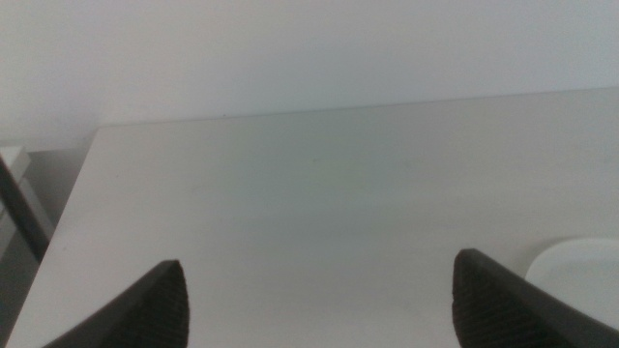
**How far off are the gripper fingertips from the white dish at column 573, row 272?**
39.1 cm

